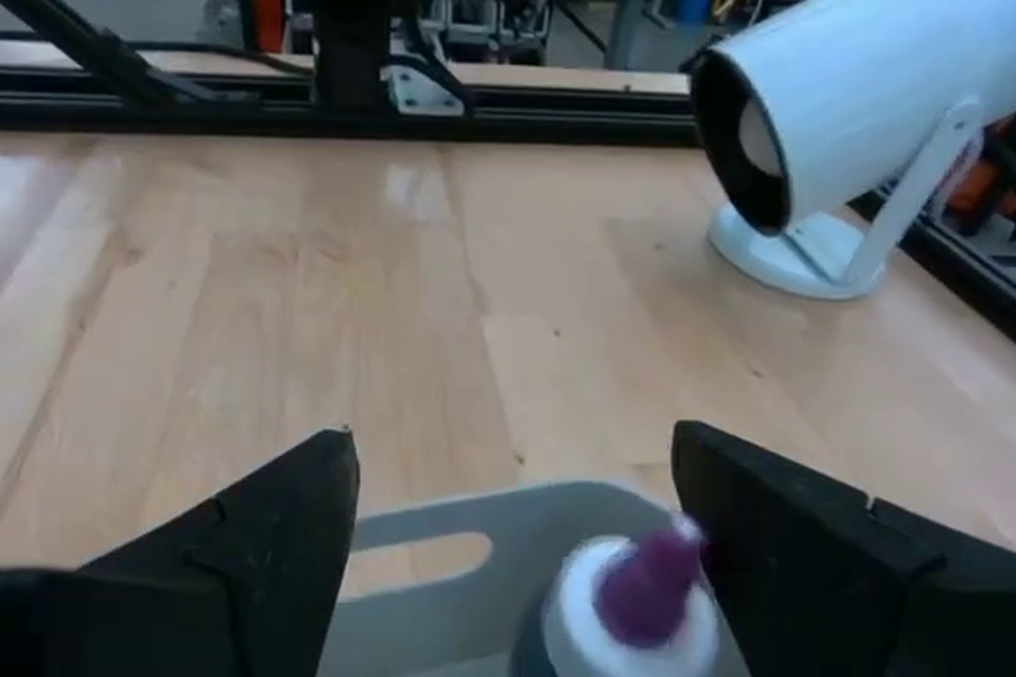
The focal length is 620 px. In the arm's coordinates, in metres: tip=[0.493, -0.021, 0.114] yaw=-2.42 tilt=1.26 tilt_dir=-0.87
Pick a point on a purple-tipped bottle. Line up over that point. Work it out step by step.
Purple-tipped bottle: pixel (637, 594)
Going straight down, the gripper lands: below the image
Offset right in the image ≈ 0.018 m
Offset up in the image ≈ -0.022 m, ignoring height (the point only appears above the landing spot because of the viewpoint)
Image right, in the arm's axes = (cos(yaw), sin(yaw)) = (cos(-2.42), sin(-2.42)) = (-0.751, -0.661)
Image up, in the arm's axes = (-sin(yaw), cos(yaw)) = (0.661, -0.751)
Move = offset right × image right + offset up × image up = 0.018 × (-0.751, -0.661) + (-0.022) × (0.661, -0.751) = (-0.028, 0.005) m
Target = tip + move = (0.493, -0.021) + (-0.028, 0.005) = (0.465, -0.016) m
Length of the move = √((-0.028)² + 0.005²) = 0.028 m
Already lined up (within 0.02 m)? 0.028 ≥ 0.02, so no
